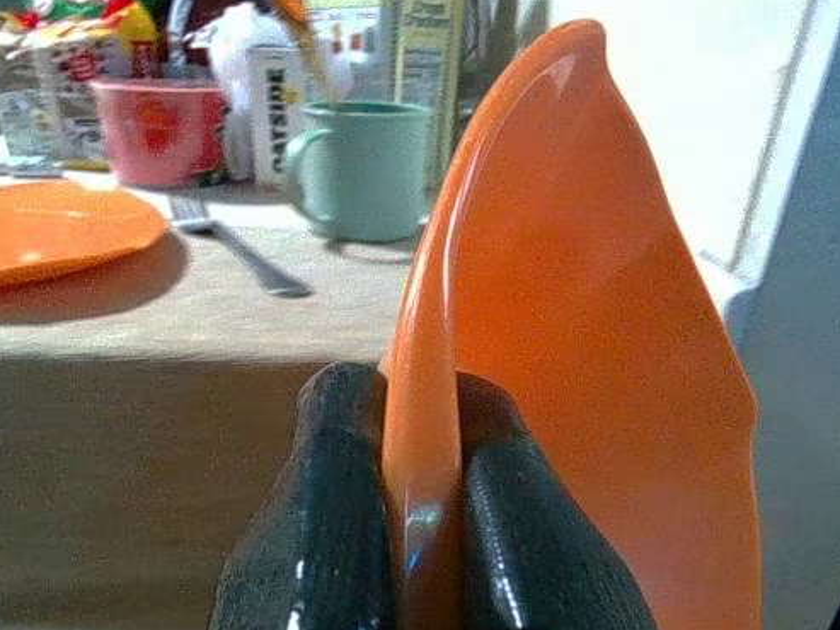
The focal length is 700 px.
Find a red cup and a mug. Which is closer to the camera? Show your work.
Red cup: at (161, 125), depth ≈ 55.4 cm
Mug: at (353, 169), depth ≈ 42.0 cm
Compare the depths: 42.0 < 55.4
Closer to the camera: mug
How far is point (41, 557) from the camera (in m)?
0.326
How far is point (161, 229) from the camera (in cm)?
39.9
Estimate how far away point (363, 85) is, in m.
0.561
